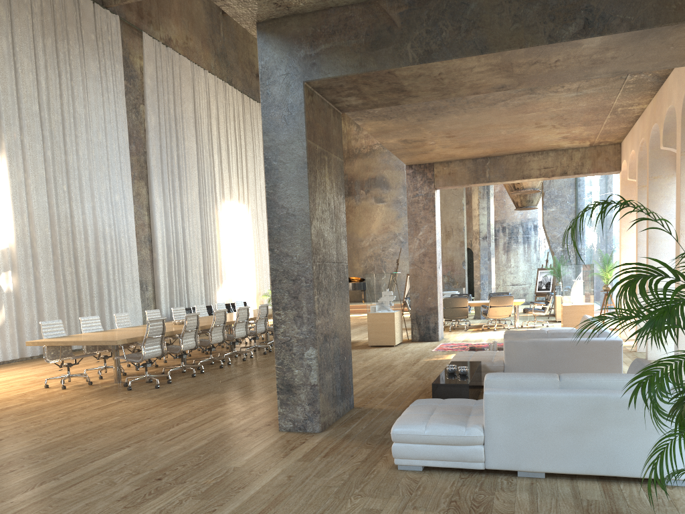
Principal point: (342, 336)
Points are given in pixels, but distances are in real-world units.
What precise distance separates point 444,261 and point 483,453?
1588 cm

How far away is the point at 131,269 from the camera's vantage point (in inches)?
632

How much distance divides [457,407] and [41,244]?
38.0 feet

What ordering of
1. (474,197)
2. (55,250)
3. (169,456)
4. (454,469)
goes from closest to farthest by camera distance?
(454,469) < (169,456) < (55,250) < (474,197)

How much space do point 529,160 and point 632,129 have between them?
2.17 m

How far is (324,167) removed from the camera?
19.2 ft

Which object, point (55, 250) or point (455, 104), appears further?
point (55, 250)

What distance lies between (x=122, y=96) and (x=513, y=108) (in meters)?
11.5

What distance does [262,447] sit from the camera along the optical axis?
5255 millimetres

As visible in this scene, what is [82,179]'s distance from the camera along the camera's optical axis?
46.9 feet

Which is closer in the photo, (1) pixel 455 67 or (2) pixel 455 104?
(1) pixel 455 67

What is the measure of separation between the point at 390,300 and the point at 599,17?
1897 cm

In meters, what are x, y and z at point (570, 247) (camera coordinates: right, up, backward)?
(6.96, 2.70, -17.90)

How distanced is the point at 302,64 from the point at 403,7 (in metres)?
1.00

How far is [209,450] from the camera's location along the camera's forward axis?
17.2ft

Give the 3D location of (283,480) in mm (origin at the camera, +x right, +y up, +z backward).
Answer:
(-434, -1066, -4363)

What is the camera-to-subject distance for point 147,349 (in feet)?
28.1

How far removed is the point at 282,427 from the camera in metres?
5.78

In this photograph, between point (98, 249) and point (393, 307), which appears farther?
point (393, 307)

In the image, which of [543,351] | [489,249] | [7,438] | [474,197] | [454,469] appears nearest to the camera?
[454,469]

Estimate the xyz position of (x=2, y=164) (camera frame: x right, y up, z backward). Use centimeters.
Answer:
(-707, 358, -1221)

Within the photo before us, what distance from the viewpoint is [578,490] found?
3.90 meters

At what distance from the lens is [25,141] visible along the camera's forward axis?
12.7 m
